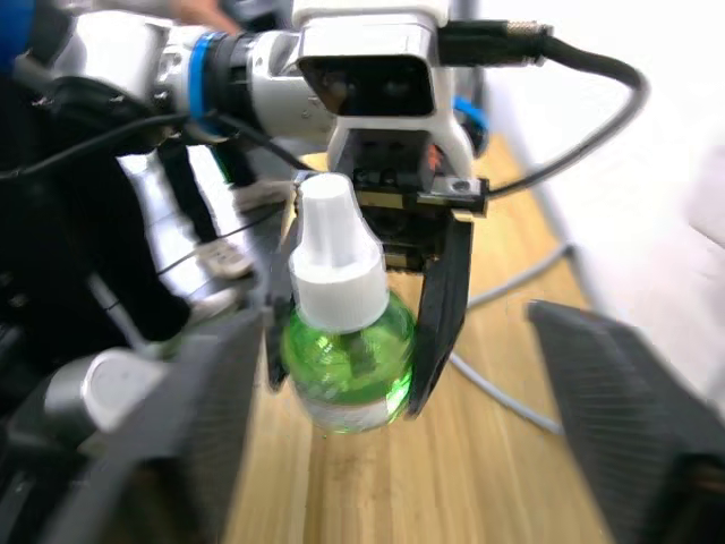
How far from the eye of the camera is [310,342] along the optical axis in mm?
121

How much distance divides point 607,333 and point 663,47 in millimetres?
303

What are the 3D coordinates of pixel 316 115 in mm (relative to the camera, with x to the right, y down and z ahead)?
(-27, -92, 257)

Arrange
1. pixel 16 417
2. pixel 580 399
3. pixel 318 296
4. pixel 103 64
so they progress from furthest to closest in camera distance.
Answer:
pixel 16 417 > pixel 103 64 > pixel 318 296 > pixel 580 399

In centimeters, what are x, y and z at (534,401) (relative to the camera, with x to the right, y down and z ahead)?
(12.6, 9.5, 32.2)

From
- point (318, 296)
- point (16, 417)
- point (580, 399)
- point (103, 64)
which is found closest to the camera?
point (580, 399)

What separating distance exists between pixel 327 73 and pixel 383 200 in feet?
0.164

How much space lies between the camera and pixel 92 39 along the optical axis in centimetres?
26.4

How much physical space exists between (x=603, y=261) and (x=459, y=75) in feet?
0.877

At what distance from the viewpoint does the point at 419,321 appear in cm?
15.0

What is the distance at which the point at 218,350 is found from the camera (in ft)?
0.261

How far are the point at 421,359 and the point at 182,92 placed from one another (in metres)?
0.225

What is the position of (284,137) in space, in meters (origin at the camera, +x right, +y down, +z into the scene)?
(-0.049, -0.086, 0.281)

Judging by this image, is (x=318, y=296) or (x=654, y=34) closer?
(x=318, y=296)

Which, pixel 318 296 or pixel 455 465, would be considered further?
pixel 455 465

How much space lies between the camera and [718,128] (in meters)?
0.241

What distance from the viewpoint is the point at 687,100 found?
265 millimetres

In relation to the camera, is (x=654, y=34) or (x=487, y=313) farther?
(x=487, y=313)

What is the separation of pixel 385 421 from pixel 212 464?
0.242 ft

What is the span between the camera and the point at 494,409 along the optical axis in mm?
322

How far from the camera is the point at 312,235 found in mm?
108

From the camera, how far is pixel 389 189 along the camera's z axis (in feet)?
0.542

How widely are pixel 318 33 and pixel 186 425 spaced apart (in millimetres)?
119
